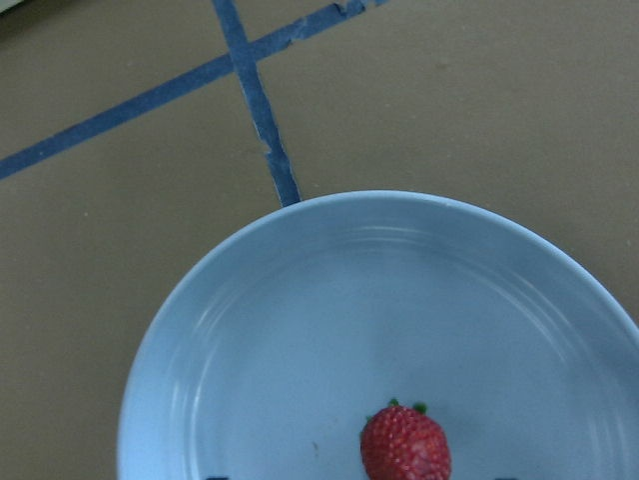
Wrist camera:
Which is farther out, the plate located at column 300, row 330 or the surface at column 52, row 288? The surface at column 52, row 288
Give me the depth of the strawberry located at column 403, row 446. Approx. 169mm
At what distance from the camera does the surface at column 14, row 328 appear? Approx. 230mm
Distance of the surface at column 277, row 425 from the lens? Approx. 193mm
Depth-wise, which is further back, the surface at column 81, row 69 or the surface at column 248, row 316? The surface at column 81, row 69
